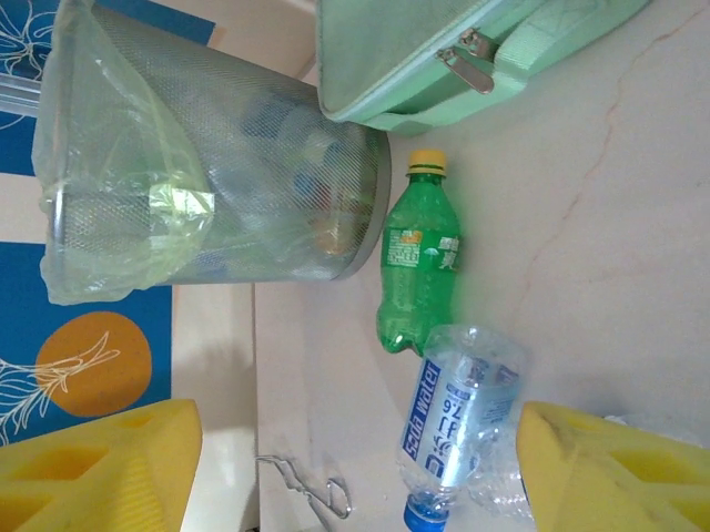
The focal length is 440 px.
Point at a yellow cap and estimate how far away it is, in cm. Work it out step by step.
Pixel: (425, 161)
Endpoints: (409, 160), (447, 163)
Size in the image = √((447 − 409)² + (163 − 160)²) = 38 px
True size ≈ 2.9 cm
Distance from the camera = focal length × true size ÷ size in the image = 440 × 2.9 ÷ 38 = 33.6 cm
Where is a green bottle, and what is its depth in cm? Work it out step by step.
Pixel: (423, 229)
Endpoints: (410, 347), (432, 151)
Size in the image = √((432 − 410)² + (347 − 151)²) = 197 px
True size ≈ 15.2 cm
Distance from the camera = focal length × true size ÷ size in the image = 440 × 15.2 ÷ 197 = 33.9 cm
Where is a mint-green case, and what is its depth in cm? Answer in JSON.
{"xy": [411, 67], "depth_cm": 28.1}
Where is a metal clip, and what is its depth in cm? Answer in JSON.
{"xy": [284, 466], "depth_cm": 62.3}
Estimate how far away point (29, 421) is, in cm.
61.7
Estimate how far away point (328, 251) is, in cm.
44.5
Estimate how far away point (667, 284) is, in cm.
22.8
